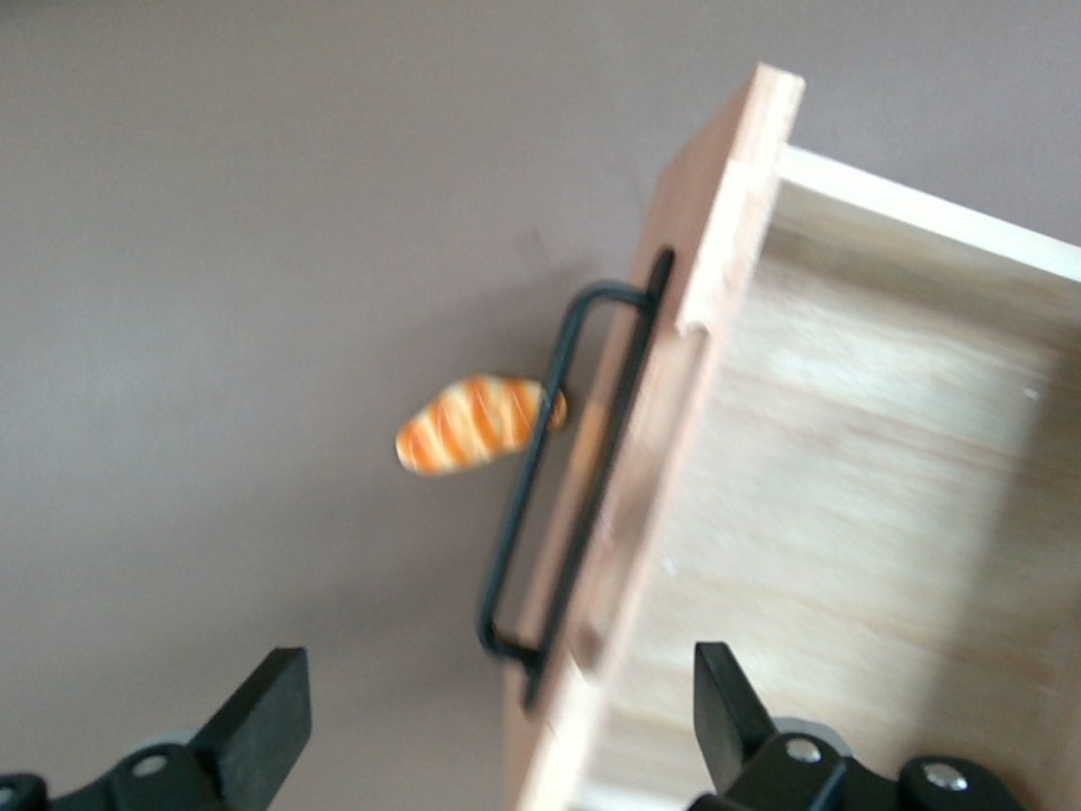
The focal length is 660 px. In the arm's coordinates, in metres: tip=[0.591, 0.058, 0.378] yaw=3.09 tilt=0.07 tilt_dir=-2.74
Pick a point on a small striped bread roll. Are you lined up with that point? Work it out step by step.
Small striped bread roll: pixel (478, 421)
Going straight down, the gripper lands at: (499, 424)
Error right in the image ≈ -0.015 m
Error up in the image ≈ 0.003 m
Image right, in the arm's axes = (cos(yaw), sin(yaw)) = (cos(3.09), sin(3.09)) = (-0.999, 0.052)
Image up, in the arm's axes = (-sin(yaw), cos(yaw)) = (-0.052, -0.999)
Move = error right × image right + error up × image up = -0.015 × (-0.999, 0.052) + 0.003 × (-0.052, -0.999) = (0.015, -0.004) m
New position = tip + move = (0.591, 0.058) + (0.015, -0.004) = (0.606, 0.054) m
Distance to move = √(0.015² + (-0.004)²) = 0.016 m
Lined up (within 0.02 m)? 0.016 < 0.02, so yes
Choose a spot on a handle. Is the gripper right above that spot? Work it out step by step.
Handle: pixel (509, 649)
Going straight down, the gripper lands at: (499, 424)
Error right in the image ≈ 0.004 m
Error up in the image ≈ -0.070 m
Image right, in the arm's axes = (cos(yaw), sin(yaw)) = (cos(3.09), sin(3.09)) = (-0.999, 0.052)
Image up, in the arm's axes = (-sin(yaw), cos(yaw)) = (-0.052, -0.999)
Move = error right × image right + error up × image up = 0.004 × (-0.999, 0.052) + (-0.070) × (-0.052, -0.999) = (0.000, 0.070) m
New position = tip + move = (0.591, 0.058) + (0.000, 0.070) = (0.591, 0.128) m
Distance to move = √(0.000² + 0.070²) = 0.070 m
Lined up (within 0.02 m)? 0.070 ≥ 0.02, so no
